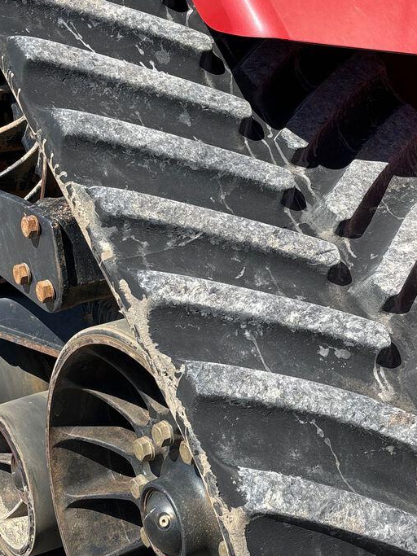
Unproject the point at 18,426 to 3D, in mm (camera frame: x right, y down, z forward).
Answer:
(-425, 334, 2271)

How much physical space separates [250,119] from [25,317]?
3.06 ft

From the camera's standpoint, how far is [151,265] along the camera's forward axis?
150cm

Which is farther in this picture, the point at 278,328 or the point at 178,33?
the point at 178,33

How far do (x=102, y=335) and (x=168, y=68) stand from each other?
0.47 meters

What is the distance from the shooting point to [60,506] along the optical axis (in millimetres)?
2131

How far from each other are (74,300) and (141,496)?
0.37m

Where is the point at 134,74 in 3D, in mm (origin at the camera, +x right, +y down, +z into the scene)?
(-121, -336, 1679)

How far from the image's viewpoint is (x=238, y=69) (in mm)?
1815

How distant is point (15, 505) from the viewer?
240 cm

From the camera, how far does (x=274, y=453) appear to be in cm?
141

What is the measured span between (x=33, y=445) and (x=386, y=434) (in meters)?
1.01

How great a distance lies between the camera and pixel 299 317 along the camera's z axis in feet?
4.97

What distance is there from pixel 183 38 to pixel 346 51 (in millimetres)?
338

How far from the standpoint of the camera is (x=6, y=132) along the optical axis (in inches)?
105

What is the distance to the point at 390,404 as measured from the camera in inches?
59.8

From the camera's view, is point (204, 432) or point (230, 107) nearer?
point (204, 432)

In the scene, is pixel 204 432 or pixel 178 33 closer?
pixel 204 432

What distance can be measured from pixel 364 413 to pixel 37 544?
1.06 m

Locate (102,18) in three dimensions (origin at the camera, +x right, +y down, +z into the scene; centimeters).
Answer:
(-18, -44, 174)

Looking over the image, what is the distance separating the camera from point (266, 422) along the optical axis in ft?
4.67
